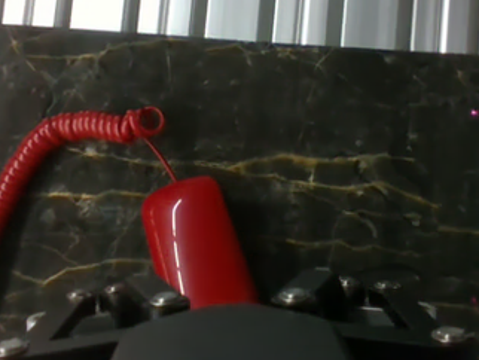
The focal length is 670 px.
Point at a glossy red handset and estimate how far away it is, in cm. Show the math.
Pixel: (200, 264)
Edge pixels: (154, 262), (236, 235)
Size in the image = sqrt((236 - 154)^2 + (262 - 235)^2) = 86 px
Real size: about 4.5 cm
Depth = focal length * real size / size in the image = 670 * 4.5 / 86 = 35.1 cm
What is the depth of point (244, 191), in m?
0.377
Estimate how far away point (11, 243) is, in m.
0.379
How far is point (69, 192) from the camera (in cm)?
38.1
